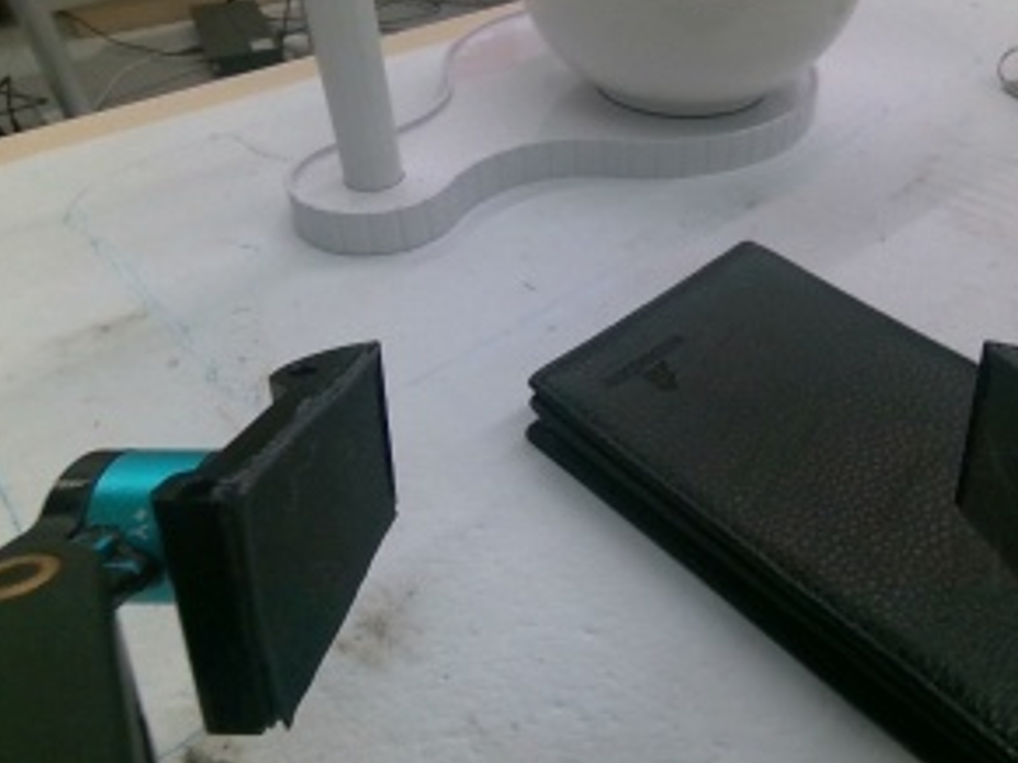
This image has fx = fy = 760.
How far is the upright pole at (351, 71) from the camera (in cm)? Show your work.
Physical size ~ 1.8 cm
Opposite edges: (324, 77), (383, 66)
Size in the image = sqrt((383 - 324)**2 + (77 - 66)**2) = 60 px
Distance from the camera = focal length * physical size / size in the image = 760 * 1.8 / 60 = 22.8 cm
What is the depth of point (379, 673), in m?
0.150
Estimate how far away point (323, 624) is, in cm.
7.9
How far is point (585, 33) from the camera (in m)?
0.272
